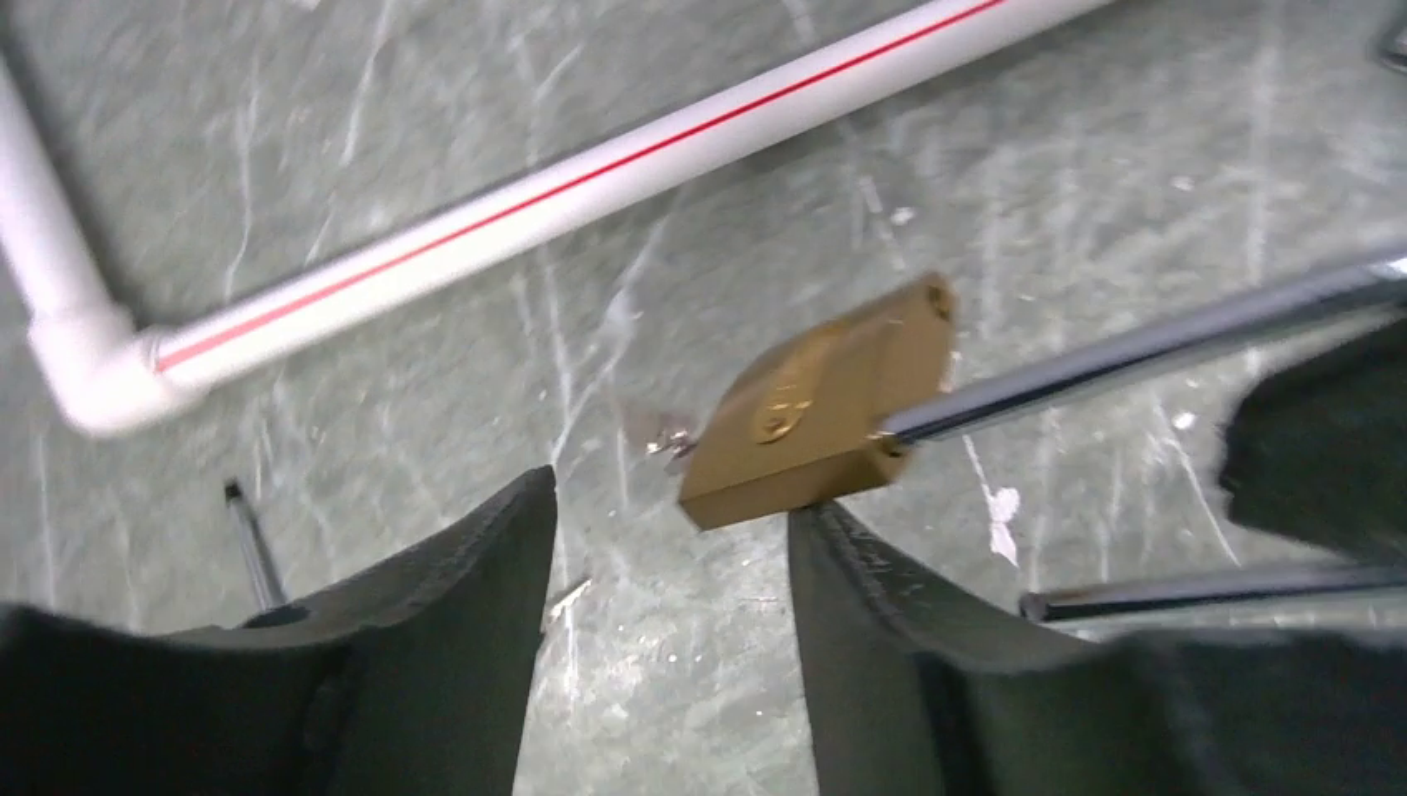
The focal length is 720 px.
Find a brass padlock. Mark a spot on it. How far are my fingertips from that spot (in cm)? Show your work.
Where the fingertips would meet: pixel (672, 486), depth ≈ 14.9 cm
Brass padlock: pixel (793, 448), depth ≈ 12.6 cm
Forward = object depth - fingertip depth = 12.6 - 14.9 = -2.3 cm
Right of the fingertips ≈ 2.2 cm
Down from the fingertips ≈ -0.9 cm
Total distance = √(forward² + right² + down²) = √((-2.3)² + 2.2² + (-0.9)²) = 3.3 cm
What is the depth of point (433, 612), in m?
0.08
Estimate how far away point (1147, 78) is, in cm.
27.8
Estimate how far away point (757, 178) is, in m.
0.29
